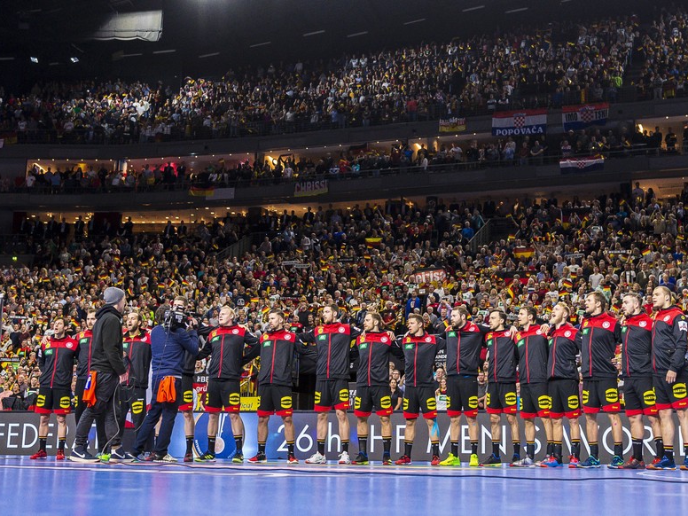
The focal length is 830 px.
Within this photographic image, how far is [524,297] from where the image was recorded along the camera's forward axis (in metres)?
24.9

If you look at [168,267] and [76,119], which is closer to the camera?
[168,267]

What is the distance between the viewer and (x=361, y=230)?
37410 millimetres

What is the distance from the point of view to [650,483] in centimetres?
930

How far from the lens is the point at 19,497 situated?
711 cm

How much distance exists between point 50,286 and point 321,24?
25.1 m

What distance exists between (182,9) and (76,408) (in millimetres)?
43064

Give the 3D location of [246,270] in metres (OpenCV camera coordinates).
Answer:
(-4.07, 0.53, 34.39)

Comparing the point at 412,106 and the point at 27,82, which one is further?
the point at 27,82

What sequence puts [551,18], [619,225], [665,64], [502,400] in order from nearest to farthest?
[502,400] < [619,225] < [665,64] < [551,18]

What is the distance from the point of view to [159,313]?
14.9 meters

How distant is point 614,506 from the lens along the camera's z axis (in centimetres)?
693

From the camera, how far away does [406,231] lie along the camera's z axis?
3617cm

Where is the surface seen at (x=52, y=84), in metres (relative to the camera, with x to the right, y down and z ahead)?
(-18.54, -11.03, 52.66)

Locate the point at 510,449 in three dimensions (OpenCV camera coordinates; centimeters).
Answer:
(298, 343, 1489)

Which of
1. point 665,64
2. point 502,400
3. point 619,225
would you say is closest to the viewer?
point 502,400

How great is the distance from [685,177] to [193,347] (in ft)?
105

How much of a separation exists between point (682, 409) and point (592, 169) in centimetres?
2608

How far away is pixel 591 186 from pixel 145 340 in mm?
30902

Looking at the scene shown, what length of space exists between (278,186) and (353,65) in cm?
1002

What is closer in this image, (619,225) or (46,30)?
(619,225)

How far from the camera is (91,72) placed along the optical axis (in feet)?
176

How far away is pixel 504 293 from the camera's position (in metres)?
25.1
